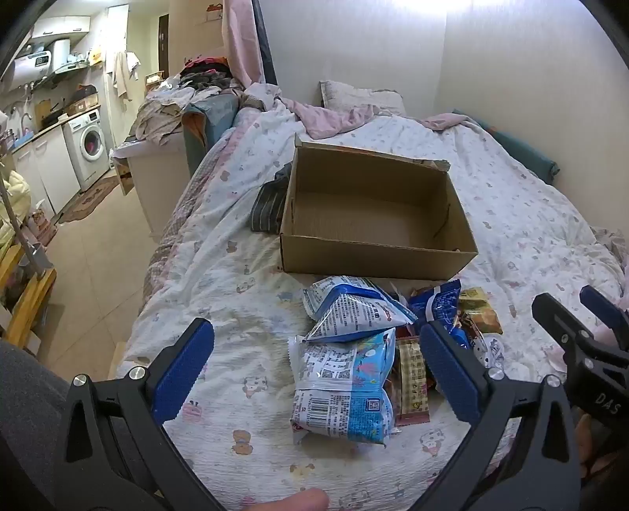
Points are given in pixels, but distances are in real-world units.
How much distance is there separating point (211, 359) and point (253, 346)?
5.4 centimetres

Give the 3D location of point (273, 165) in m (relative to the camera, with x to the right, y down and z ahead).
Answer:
(-0.113, -0.233, 0.614)

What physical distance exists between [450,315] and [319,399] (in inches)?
6.18

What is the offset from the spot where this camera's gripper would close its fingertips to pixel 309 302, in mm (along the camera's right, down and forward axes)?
(-7, 25, 157)

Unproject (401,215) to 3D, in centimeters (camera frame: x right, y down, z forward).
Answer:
(16.6, -7.1, 44.9)

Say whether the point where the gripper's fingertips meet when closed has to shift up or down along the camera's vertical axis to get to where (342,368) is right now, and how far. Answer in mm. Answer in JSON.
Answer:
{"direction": "down", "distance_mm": 64}

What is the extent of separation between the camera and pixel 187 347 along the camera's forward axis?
79 mm

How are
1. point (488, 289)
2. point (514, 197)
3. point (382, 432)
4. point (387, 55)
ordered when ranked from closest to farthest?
1. point (382, 432)
2. point (488, 289)
3. point (514, 197)
4. point (387, 55)

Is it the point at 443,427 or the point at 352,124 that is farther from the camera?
the point at 352,124

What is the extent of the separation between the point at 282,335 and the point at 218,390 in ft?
0.328

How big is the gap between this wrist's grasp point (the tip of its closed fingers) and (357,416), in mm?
102

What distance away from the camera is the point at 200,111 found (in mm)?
456

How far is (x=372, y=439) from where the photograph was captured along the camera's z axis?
0.146 meters

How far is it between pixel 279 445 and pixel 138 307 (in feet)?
3.217

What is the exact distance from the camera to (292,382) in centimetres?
23.0

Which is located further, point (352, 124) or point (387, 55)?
point (387, 55)

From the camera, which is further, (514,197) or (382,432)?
(514,197)

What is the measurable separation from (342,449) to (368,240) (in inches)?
12.61

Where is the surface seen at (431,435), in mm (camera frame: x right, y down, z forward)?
(115, 182, 168)

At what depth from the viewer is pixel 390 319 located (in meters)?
0.224

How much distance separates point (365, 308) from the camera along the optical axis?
0.231 m

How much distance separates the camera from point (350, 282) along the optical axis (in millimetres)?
269

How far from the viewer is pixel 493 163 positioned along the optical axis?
2.766 ft

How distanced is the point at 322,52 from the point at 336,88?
0.318m

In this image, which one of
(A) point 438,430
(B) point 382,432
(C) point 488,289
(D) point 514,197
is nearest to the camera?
(B) point 382,432

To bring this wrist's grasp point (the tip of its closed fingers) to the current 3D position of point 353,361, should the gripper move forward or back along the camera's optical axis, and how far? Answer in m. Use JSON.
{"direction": "forward", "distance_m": 0.062}

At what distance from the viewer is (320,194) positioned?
18.03 inches
